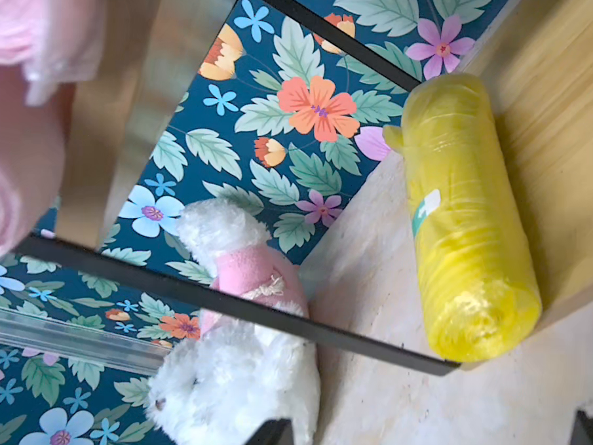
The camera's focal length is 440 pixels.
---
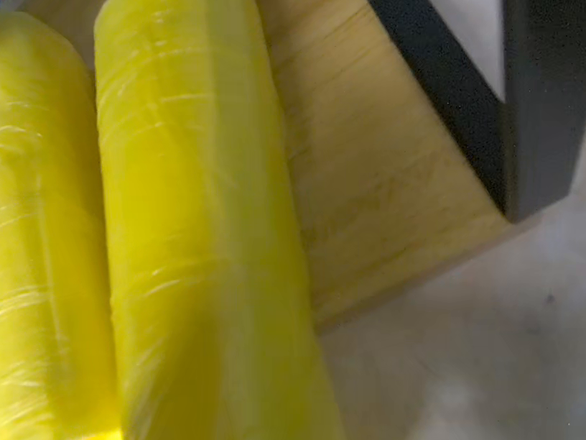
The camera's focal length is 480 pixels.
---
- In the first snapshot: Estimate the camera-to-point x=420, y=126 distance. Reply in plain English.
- It's 21.8 cm away.
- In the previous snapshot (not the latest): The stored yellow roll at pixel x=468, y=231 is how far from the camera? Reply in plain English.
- Maybe 16.0 cm.
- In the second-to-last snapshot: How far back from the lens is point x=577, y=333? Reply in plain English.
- Point x=577, y=333 sits about 15.3 cm away.
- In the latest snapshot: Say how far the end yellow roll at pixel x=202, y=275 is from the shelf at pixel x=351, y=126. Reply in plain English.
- About 6.5 cm.
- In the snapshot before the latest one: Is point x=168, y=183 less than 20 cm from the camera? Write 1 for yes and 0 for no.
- 0
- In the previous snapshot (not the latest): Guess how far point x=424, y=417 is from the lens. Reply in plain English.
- Around 23.0 cm.
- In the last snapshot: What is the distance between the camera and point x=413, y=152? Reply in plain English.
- 13.3 cm, roughly.
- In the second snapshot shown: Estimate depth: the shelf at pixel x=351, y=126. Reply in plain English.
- Looks like 14.2 cm.
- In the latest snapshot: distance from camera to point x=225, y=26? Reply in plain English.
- 13.0 cm, roughly.
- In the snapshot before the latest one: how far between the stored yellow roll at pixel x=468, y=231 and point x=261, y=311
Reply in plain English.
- About 8.4 cm apart.
